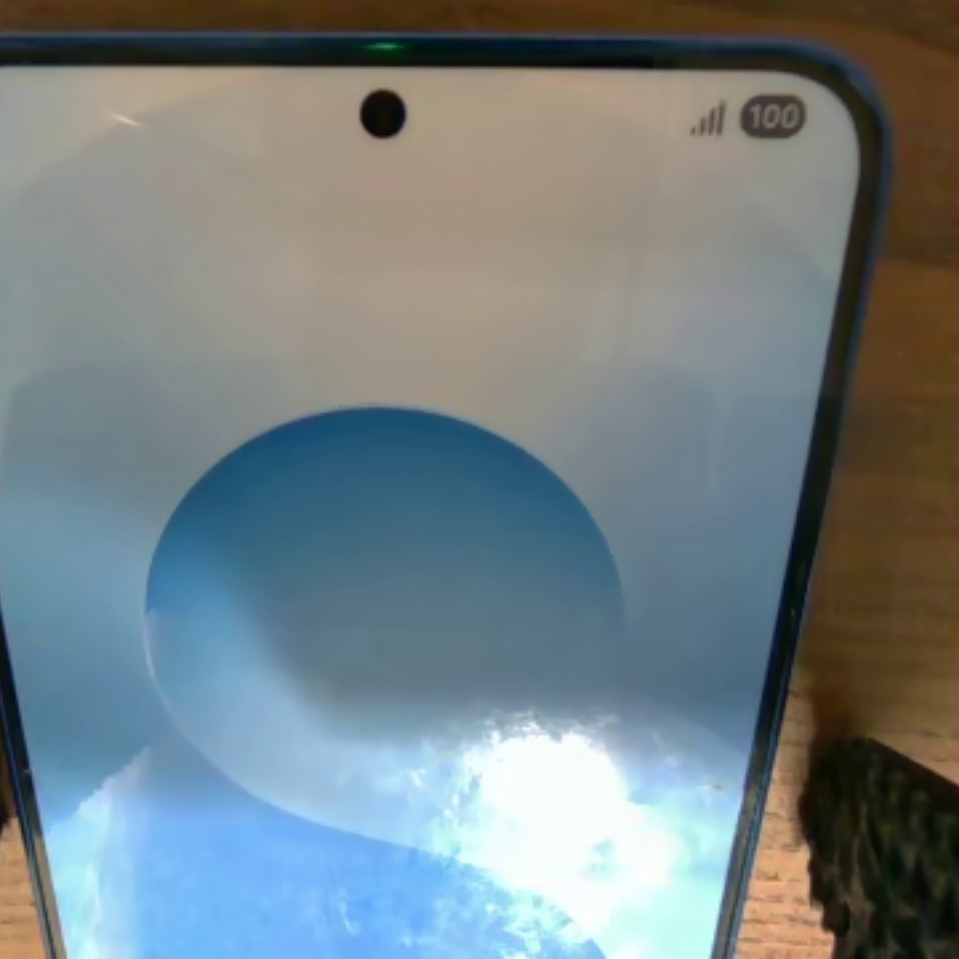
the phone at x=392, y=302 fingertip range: 5 cm
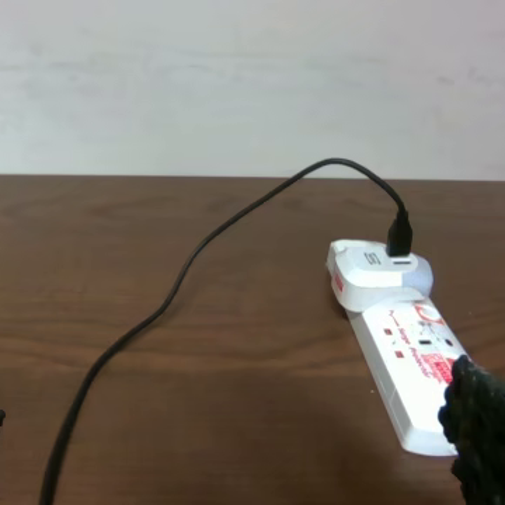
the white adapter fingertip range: 26 cm
